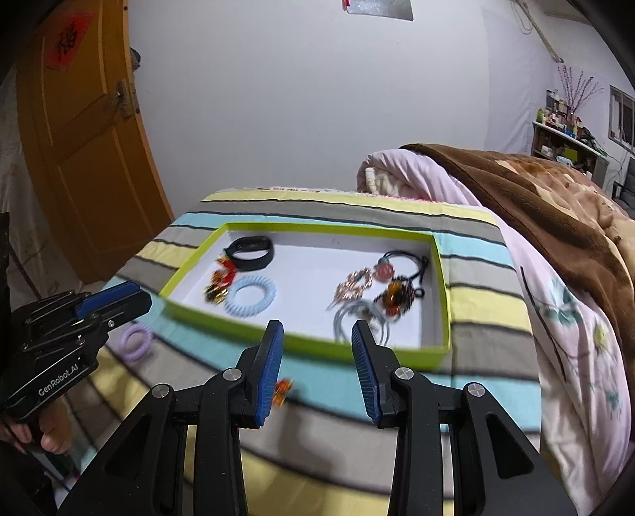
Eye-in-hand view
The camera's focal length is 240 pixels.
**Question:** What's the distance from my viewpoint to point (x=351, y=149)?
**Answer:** About 1.239m from the camera.

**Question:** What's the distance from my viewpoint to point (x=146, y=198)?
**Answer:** About 0.873m from the camera.

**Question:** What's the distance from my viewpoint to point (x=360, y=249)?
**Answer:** About 0.292m from the camera.

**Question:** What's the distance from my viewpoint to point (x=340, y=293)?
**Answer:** About 0.246m from the camera.

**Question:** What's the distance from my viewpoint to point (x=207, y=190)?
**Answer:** About 1.262m from the camera.

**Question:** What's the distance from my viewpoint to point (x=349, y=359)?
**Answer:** About 0.186m from the camera.

